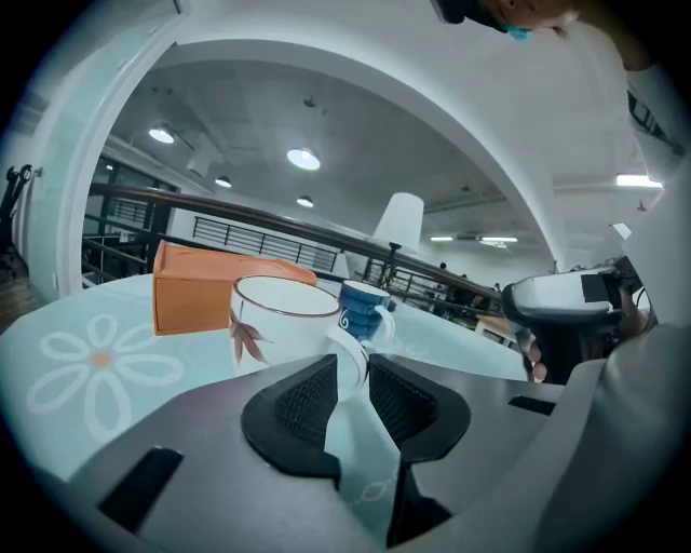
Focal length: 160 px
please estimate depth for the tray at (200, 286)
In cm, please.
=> 13.7 centimetres.
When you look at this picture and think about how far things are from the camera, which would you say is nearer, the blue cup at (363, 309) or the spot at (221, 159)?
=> The blue cup at (363, 309).
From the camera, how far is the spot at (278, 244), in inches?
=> 220.7 inches.
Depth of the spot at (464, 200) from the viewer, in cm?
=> 359.3 centimetres.
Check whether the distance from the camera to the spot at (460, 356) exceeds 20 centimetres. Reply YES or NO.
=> YES.
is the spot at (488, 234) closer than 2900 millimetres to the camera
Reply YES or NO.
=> NO.
